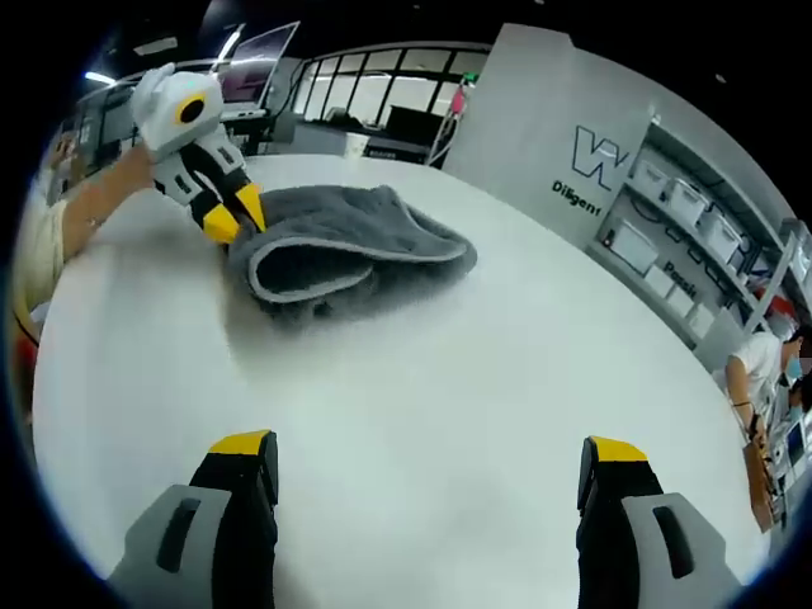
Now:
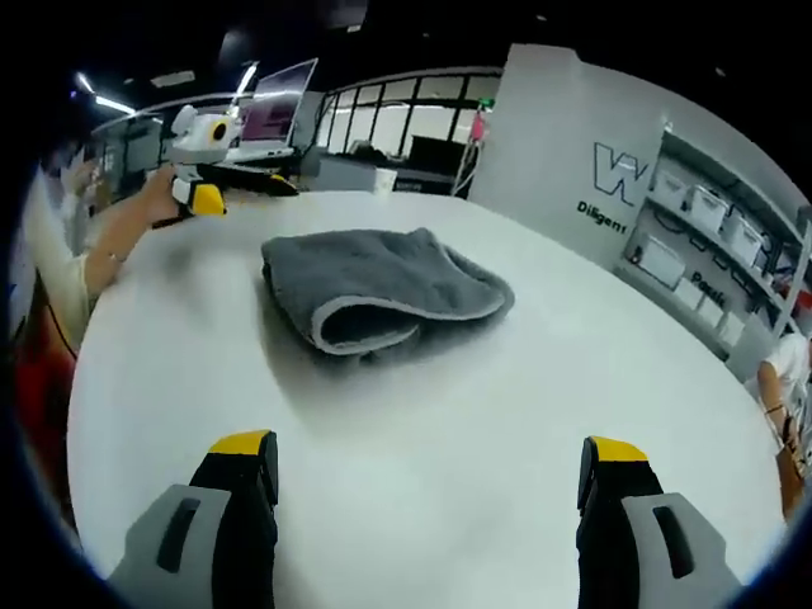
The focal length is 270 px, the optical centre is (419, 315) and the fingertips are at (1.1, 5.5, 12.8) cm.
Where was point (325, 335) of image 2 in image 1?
[265, 281]
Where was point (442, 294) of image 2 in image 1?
[399, 244]
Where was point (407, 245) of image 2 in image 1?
[369, 200]
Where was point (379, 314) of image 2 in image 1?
[326, 256]
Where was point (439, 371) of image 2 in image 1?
[398, 327]
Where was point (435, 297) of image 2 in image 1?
[392, 245]
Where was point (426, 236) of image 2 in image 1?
[389, 194]
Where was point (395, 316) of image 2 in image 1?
[343, 259]
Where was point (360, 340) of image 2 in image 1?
[308, 288]
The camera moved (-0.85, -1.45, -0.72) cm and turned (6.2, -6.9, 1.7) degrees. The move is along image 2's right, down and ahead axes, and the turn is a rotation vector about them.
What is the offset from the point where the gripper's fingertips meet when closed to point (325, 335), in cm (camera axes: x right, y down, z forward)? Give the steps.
In image 1: (265, 281)
Lens distortion: too large to triangulate
Estimated depth ≈ 14.7 cm
Right of the camera ≈ -5.4 cm
Down from the camera ≈ 1.1 cm
From the fingertips = (right, down, depth) - fingertips = (-5.4, 1.1, 14.7) - (1.1, 5.5, 12.8) = (-6.5, -4.4, 1.9) cm
Would closing now pinch that exact spot? no
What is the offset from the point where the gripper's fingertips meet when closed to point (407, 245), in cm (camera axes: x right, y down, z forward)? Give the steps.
In image 1: (369, 200)
Lens distortion: small
With the camera's turn undone = (369, 200) rotated by (-6.2, 6.9, -1.7) degrees = (401, 236)
Shift in y = 236 - 245 = -9 px, too small to triangulate
Estimated depth ≈ 30.9 cm
Right of the camera ≈ -1.3 cm
Down from the camera ≈ -8.2 cm
From the fingertips = (right, down, depth) - fingertips = (-1.3, -8.2, 30.9) - (1.1, 5.5, 12.8) = (-2.4, -13.7, 18.1) cm
Would closing now pinch that exact spot? no
